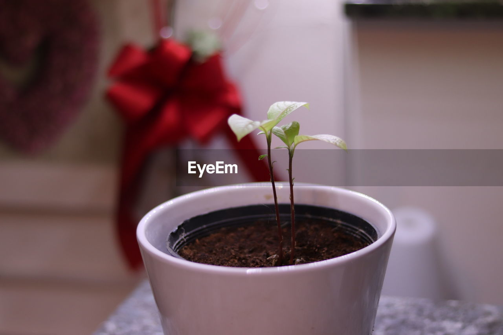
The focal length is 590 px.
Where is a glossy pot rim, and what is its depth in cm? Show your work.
Location: (259, 271)
Opposite edges: (136, 235), (396, 227)
Apparent span = √((396 − 136)² + (235 − 227)²) = 260 px
True span ≈ 13.4 cm
Depth = focal length × true span ÷ apparent span = 590 × 13.4 ÷ 260 = 30.4 cm
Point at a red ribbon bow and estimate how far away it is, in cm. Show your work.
Location: (169, 116)
Opposite edges: (129, 262), (189, 49)
Apparent span = √((189 − 129)² + (262 − 49)²) = 221 px
True span ≈ 24.6 cm
Depth = focal length × true span ÷ apparent span = 590 × 24.6 ÷ 221 = 65.7 cm
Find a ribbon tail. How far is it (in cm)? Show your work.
Location: (136, 167)
Opposite edges: (131, 268), (168, 100)
Apparent span = √((168 − 131)² + (268 − 100)²) = 172 px
True span ≈ 19.9 cm
Depth = focal length × true span ÷ apparent span = 590 × 19.9 ÷ 172 = 68.3 cm
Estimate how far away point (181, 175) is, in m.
0.705
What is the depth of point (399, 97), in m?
0.656
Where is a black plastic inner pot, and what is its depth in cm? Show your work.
Location: (264, 213)
Opposite edges: (167, 237), (371, 225)
Apparent span = √((371 − 167)² + (237 − 225)²) = 204 px
True span ≈ 12.3 cm
Depth = focal length × true span ÷ apparent span = 590 × 12.3 ÷ 204 = 35.6 cm
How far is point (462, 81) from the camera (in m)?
0.637
